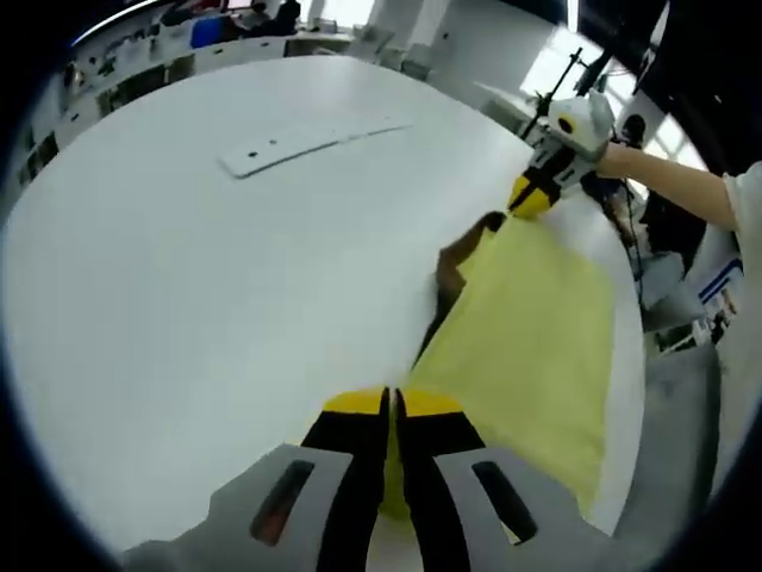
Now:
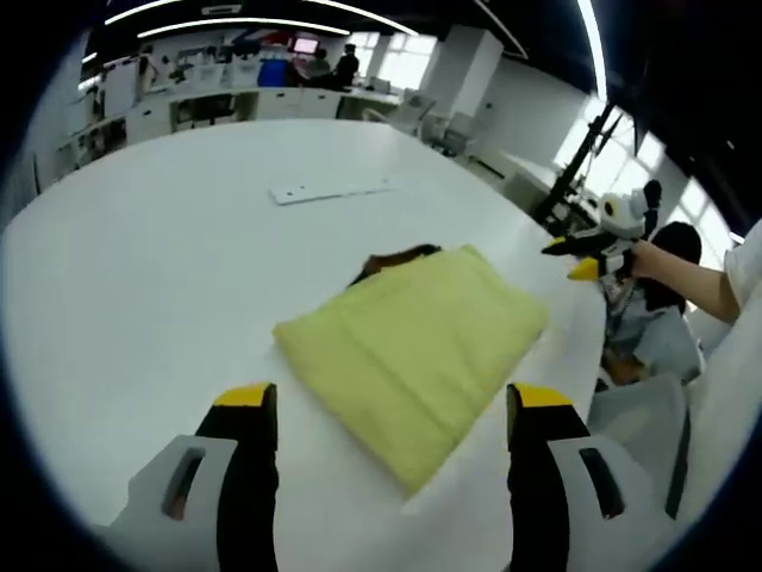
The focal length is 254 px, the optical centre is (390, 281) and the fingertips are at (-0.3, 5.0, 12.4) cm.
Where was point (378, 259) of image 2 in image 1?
[446, 254]
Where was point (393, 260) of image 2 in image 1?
[462, 250]
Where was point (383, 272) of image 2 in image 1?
[467, 276]
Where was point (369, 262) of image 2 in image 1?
[441, 263]
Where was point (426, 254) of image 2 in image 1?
[493, 229]
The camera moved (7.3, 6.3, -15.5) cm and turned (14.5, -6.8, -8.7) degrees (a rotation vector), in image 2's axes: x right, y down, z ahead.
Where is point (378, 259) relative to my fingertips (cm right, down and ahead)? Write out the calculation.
Same point in image 1: (446, 254)
Lens distortion: small
Corrected for the turn = (446, 254) rotated by (-14.5, 6.8, 8.7) degrees = (478, 330)
Disparity in x = 478 − 378 = 100 px
Pixels from centre = 478 − 390 = 88 px
Depth = (focal length × move right − pixels from centre × move ahead) / disparity = (254 × 7.3 − 88 × (-15.5)) / 100 = (1854.2 − (-1364)) / 100 = 3218.2 / 100 = 32.2 cm
Right of the camera = (x − centre x) × depth / focal length = (378 − 390) × 32.2 / 254 = -1.5 cm
Down from the camera = (y − centre y) × depth / focal length = (259 − 281) × 32.2 / 254 = -2.8 cm
Offset = (right, down, depth) − fingertips = (-1.5, -2.8, 32.2) − (-0.3, 5.0, 12.4) = (-1.2, -7.8, 19.8) cm
Would closing now pinch that exact spot? no
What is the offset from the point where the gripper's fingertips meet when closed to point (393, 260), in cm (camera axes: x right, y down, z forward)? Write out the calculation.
Same point in image 1: (462, 250)
Lens distortion: small
Corrected for the turn = (462, 250) rotated by (-14.5, 6.8, 8.7) degrees = (496, 329)
Disparity in x = 496 − 393 = 103 px
Pixels from centre = 496 − 390 = 106 px
Depth = (focal length × move right − pixels from centre × move ahead) / disparity = (254 × 7.3 − 106 × (-15.5)) / 103 = (1854.2 − (-1643)) / 103 = 3497.2 / 103 = 34.0 cm
Right of the camera = (x − centre x) × depth / focal length = (393 − 390) × 34.0 / 254 = 0.4 cm
Down from the camera = (y − centre y) × depth / focal length = (260 − 281) × 34.0 / 254 = -2.8 cm
Offset = (right, down, depth) − fingertips = (0.4, -2.8, 34.0) − (-0.3, 5.0, 12.4) = (0.7, -7.8, 21.6) cm
Would closing now pinch that exact spot? no
